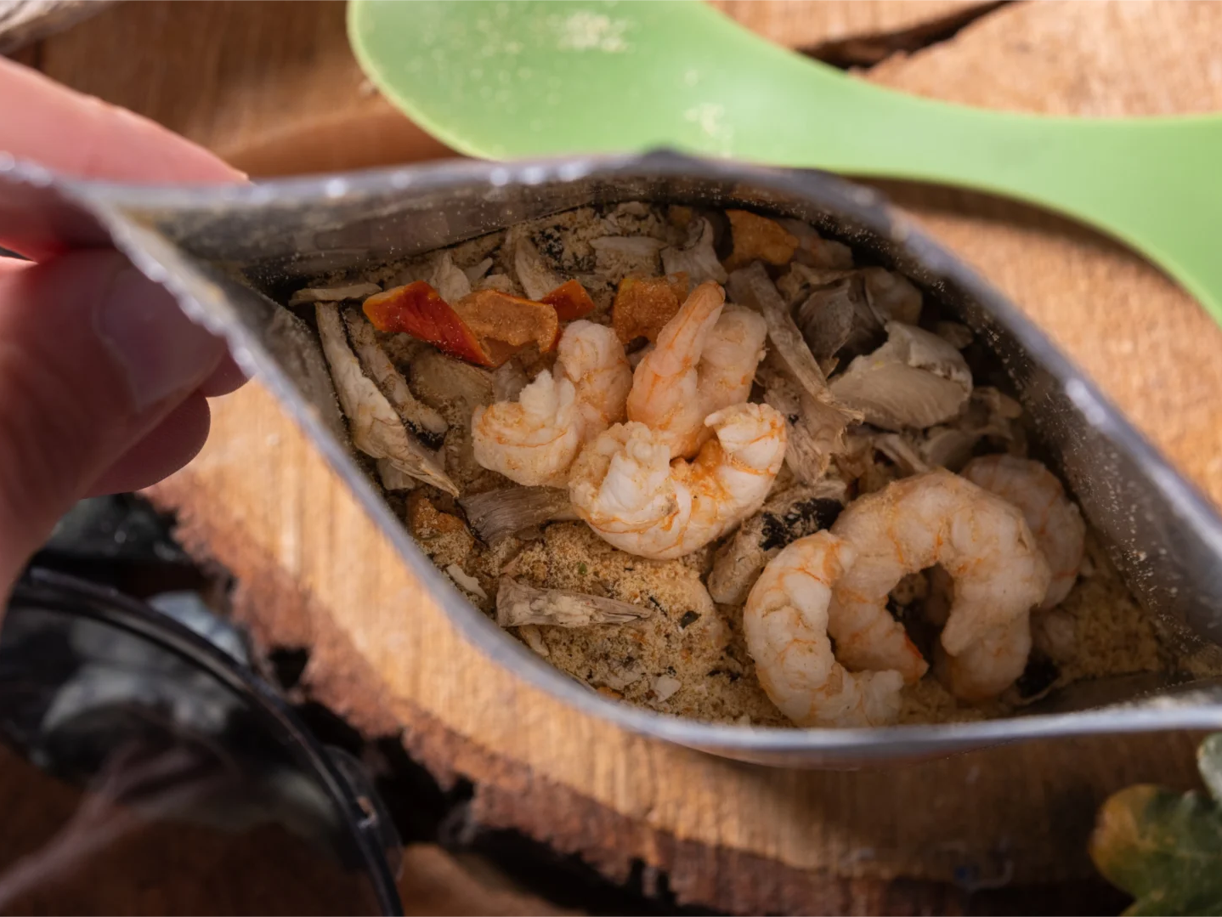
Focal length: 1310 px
- closest to cam between the shrimp located at (x=963, y=555) and pixel (x=1215, y=171)?
- The shrimp located at (x=963, y=555).
- Depth estimate for the dried tomato piece located at (x=426, y=320), please.
- 0.176 meters.
- distance from camera to the dried mushroom slice located at (x=794, y=379)?
- 0.188 meters.
- I'd like the distance from the camera to pixel (x=537, y=514).
- 0.184 meters.
- Tell me the distance from the viewpoint to pixel (x=1001, y=691).
- 0.195 meters.
- Say the depth of pixel (x=509, y=265).
- 0.184 meters.
